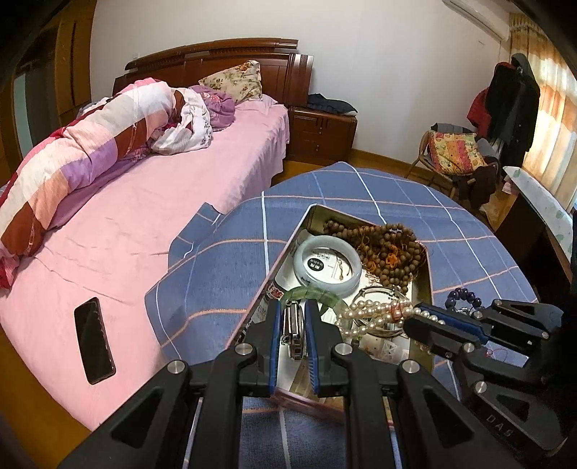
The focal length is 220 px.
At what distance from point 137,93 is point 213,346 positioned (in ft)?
2.980

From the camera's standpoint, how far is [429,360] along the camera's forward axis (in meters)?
0.135

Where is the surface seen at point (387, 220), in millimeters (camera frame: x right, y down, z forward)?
(150, -44, 320)

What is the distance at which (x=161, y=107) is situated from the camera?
0.641m

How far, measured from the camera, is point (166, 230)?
0.449 m

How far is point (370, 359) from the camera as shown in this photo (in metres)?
0.071

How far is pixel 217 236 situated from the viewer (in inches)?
10.15

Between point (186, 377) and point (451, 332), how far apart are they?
0.134 metres

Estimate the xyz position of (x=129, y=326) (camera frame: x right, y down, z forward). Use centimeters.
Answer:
(-27.4, 13.0, 28.7)

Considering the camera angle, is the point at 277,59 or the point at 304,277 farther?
the point at 277,59

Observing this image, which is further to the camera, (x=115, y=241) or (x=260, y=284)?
(x=115, y=241)

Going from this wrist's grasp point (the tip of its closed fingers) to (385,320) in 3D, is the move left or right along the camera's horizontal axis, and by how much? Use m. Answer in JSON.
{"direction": "right", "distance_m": 0.063}

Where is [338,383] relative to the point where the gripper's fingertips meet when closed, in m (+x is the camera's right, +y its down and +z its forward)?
(0.016, 0.010, -0.067)

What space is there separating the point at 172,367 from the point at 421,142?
1734 millimetres

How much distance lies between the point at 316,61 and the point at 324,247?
196.1 centimetres

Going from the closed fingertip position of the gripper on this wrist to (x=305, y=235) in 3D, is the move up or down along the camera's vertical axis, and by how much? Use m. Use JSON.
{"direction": "up", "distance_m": 0.052}

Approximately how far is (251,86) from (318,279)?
162.2 cm

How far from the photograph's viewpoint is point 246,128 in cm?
101.1

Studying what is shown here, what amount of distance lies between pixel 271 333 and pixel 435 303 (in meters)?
0.235

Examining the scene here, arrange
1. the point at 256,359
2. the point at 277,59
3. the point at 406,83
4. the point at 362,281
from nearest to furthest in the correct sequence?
the point at 256,359 → the point at 362,281 → the point at 277,59 → the point at 406,83

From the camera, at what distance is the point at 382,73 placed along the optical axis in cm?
136.3

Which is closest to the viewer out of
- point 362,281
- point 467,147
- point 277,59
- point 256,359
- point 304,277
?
point 256,359

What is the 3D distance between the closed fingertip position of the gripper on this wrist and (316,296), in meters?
0.077

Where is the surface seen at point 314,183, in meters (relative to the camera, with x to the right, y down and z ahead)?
(0.038, -0.109, 0.354)

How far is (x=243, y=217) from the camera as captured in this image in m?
0.280

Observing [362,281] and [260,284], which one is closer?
[260,284]

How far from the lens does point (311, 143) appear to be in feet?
5.245
